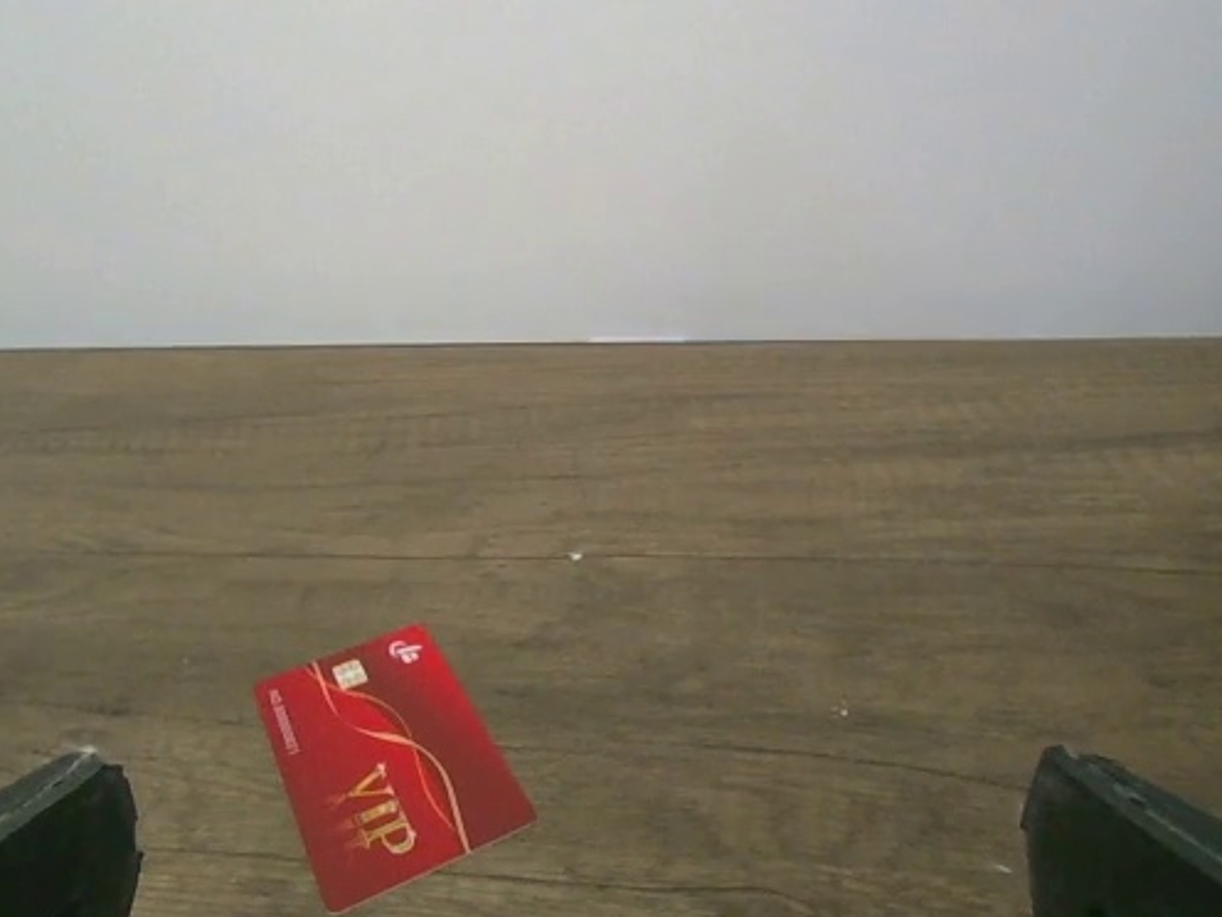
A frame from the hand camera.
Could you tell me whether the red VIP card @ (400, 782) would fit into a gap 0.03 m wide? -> no
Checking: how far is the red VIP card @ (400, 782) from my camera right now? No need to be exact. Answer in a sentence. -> The depth of the red VIP card @ (400, 782) is 25 cm.
